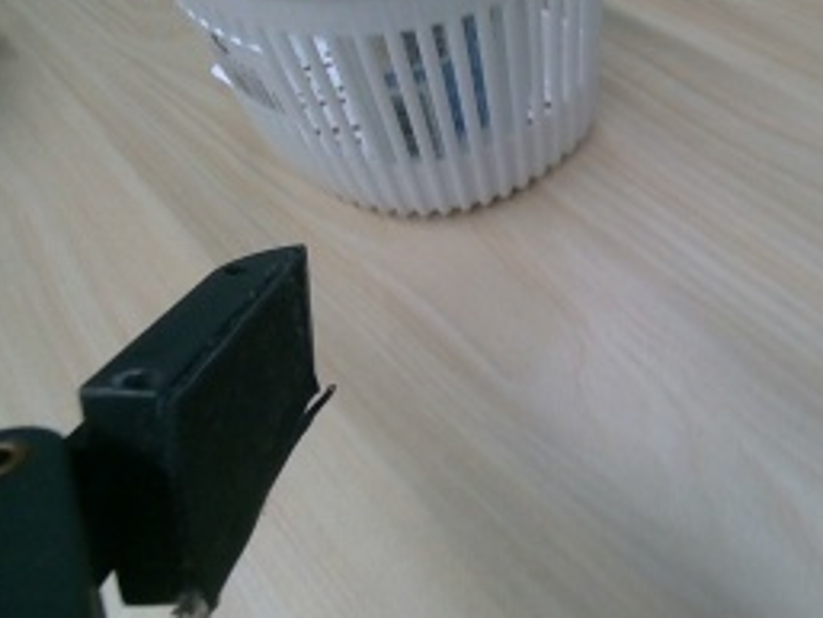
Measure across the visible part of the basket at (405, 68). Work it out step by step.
Actual size ≈ 12.1 cm
Edge pixels: (203, 32), (600, 32)
Size in pixels = 600 − 203 = 397 px
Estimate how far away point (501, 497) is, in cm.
18.8
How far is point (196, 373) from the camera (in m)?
0.066
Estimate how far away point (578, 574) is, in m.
0.175
